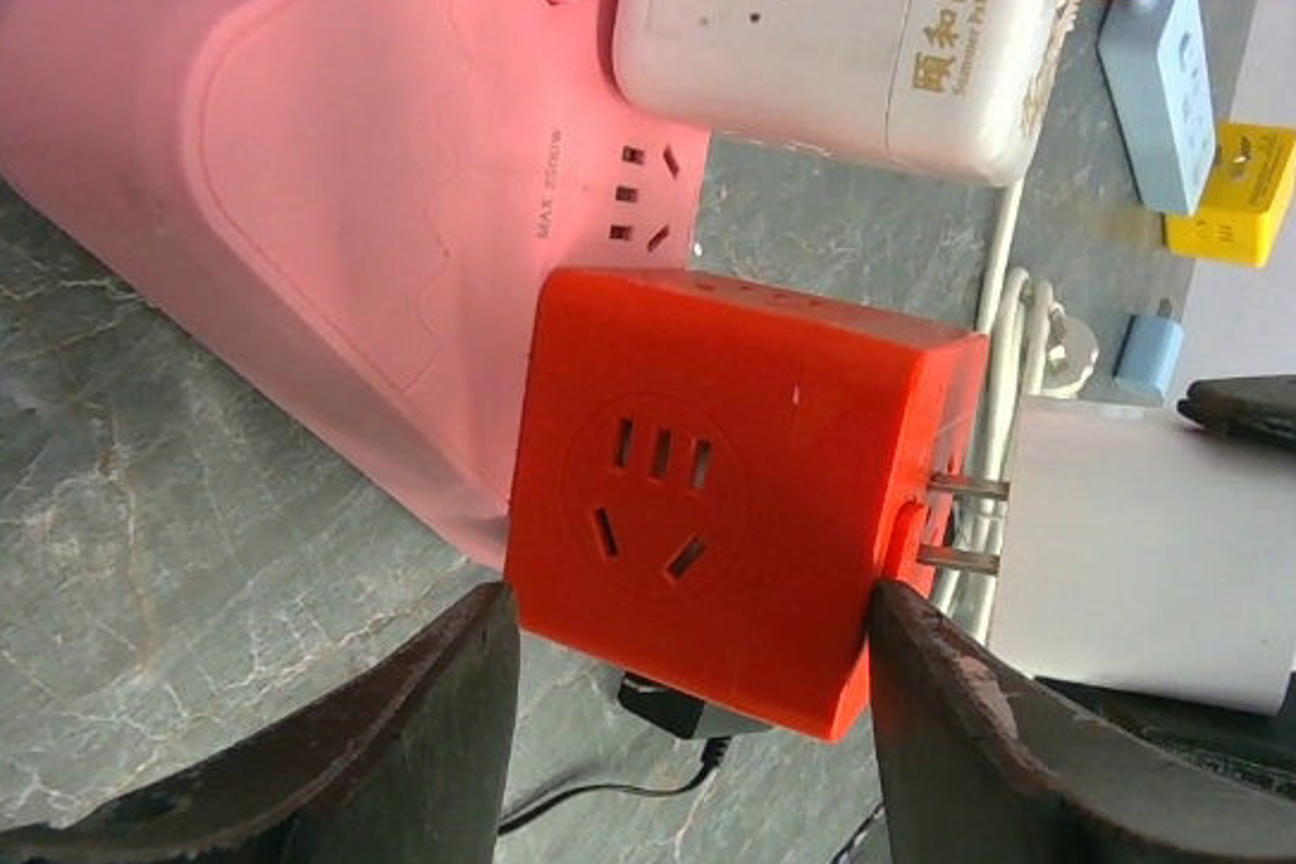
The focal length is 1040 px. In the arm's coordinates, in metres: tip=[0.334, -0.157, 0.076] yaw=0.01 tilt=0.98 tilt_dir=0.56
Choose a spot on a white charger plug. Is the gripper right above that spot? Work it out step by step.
White charger plug: pixel (843, 25)
Spot straight below the gripper: (688, 599)
Error right in the picture ≈ 0.026 m
Error up in the picture ≈ 0.077 m
Picture right, in the arm's axes = (cos(yaw), sin(yaw)) = (cos(0.01), sin(0.01)) = (1.000, 0.010)
Picture up, in the arm's axes = (-sin(yaw), cos(yaw)) = (-0.010, 1.000)
Move = error right · picture right + error up · picture up = 0.026 · (1.000, 0.010) + 0.077 · (-0.010, 1.000) = (0.025, 0.077) m
New position = tip + move = (0.334, -0.157) + (0.025, 0.077) = (0.359, -0.080) m
Distance to move = √(0.025² + 0.077²) = 0.081 m
Lined up (within 0.02 m)? 0.081 ≥ 0.02, so no
